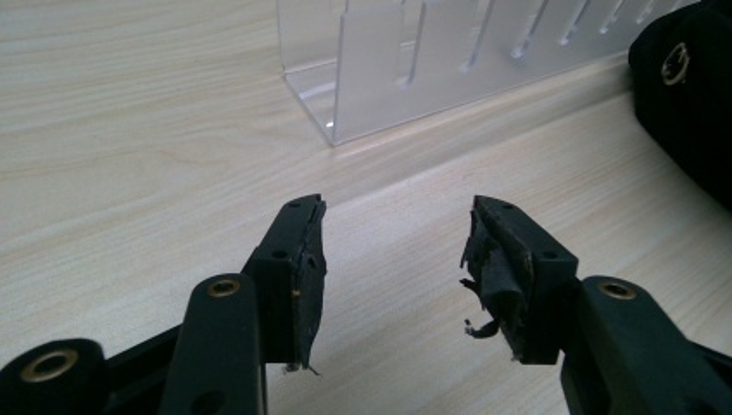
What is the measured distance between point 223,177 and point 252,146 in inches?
0.92

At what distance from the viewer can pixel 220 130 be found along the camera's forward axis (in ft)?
0.634

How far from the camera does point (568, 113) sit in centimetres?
23.7

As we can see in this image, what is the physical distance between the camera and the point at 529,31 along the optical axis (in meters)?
0.199

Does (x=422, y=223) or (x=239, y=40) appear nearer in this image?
(x=422, y=223)

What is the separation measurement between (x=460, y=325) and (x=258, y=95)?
0.527 feet

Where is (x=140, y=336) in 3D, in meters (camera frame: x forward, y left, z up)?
(0.133, 0.081, -0.046)

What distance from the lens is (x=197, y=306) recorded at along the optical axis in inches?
2.57

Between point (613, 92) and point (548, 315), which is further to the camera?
point (613, 92)

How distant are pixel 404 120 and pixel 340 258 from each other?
0.091 m

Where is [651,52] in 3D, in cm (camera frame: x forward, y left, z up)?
(23.4, -18.0, 9.7)

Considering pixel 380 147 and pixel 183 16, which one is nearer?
pixel 380 147

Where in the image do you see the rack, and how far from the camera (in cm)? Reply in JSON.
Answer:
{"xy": [415, 59], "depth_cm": 17.5}

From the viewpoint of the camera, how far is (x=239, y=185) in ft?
0.574

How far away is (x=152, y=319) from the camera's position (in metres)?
0.137

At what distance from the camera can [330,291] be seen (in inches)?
5.95

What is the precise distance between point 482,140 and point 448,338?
0.116m

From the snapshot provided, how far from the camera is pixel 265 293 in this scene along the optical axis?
75mm
